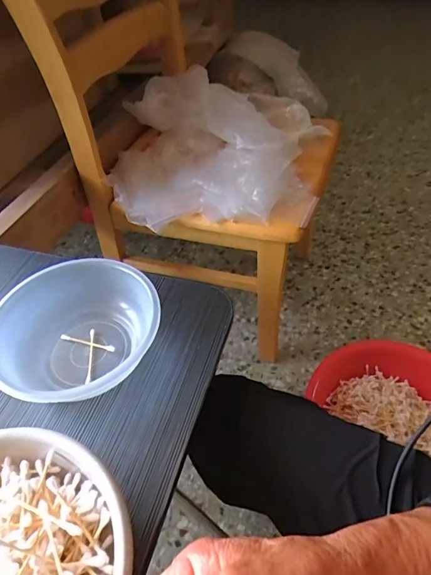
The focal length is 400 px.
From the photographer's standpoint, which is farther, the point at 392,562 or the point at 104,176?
the point at 104,176

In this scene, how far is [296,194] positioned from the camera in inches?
27.61

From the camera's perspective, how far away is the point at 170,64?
918mm

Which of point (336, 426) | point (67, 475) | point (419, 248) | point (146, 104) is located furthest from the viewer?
point (419, 248)

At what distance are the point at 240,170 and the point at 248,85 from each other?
839 millimetres

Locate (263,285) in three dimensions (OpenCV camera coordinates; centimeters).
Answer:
(9.5, -0.3, 79.9)

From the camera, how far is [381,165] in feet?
4.998

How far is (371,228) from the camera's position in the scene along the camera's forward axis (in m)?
1.284

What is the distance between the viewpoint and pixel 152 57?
0.925m

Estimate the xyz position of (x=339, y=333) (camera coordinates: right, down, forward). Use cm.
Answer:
(31.7, 11.8, 102.8)

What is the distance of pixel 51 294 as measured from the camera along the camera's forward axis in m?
0.453

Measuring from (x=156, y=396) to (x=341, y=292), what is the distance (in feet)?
2.741

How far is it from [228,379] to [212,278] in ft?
1.252

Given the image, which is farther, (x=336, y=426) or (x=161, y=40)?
(x=161, y=40)

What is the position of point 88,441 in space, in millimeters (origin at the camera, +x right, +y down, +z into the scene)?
(-118, 143, 374)

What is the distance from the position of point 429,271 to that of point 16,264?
3.520 feet

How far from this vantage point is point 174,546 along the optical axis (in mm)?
746

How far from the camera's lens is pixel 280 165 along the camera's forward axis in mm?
715

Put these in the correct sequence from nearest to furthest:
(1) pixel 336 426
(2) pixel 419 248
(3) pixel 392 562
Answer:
(3) pixel 392 562 < (1) pixel 336 426 < (2) pixel 419 248

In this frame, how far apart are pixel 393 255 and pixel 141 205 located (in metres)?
0.819

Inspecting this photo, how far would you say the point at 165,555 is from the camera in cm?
73.5

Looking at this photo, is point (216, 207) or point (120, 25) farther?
point (120, 25)

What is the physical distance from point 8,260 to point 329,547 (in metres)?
0.507
